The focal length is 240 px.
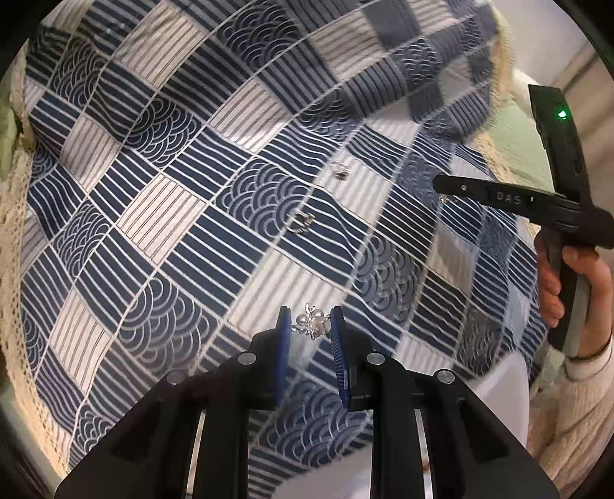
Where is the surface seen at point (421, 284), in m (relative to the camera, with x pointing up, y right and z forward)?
(-0.030, 0.117, 0.218)

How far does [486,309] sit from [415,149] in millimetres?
234

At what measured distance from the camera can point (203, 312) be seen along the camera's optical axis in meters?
0.169

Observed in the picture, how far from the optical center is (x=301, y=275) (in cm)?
19.6

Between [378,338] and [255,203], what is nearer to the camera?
[378,338]

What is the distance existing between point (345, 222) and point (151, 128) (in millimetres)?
238

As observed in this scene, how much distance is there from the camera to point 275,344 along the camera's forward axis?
8.8 cm

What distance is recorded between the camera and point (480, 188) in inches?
5.42

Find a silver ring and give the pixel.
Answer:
(300,223)

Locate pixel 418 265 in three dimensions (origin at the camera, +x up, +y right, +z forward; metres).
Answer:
(-0.011, 0.116, 0.225)

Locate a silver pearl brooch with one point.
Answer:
[313, 325]

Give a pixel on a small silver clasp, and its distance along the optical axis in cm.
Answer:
[340, 170], 24.4 cm

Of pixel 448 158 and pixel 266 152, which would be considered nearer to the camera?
pixel 266 152

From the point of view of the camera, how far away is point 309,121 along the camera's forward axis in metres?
0.257

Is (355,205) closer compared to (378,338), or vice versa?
(378,338)

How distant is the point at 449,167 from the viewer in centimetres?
28.6

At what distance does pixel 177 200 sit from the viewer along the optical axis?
19.6cm

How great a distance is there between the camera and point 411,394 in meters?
0.060

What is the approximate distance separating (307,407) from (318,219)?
0.164m

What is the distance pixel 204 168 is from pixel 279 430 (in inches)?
9.79
